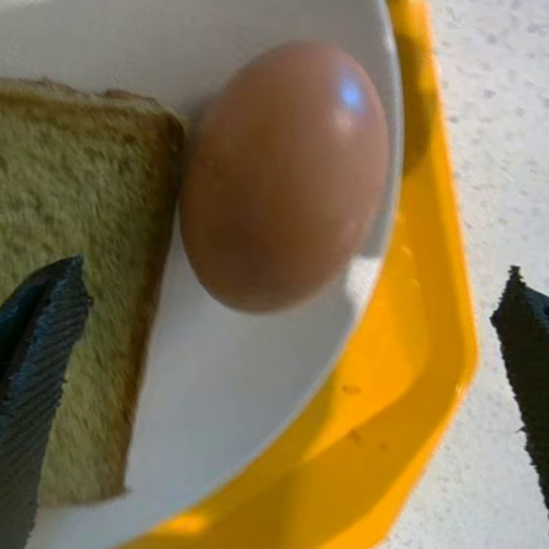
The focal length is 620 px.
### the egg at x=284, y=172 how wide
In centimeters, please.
4.2

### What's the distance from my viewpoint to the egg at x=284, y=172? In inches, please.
4.7

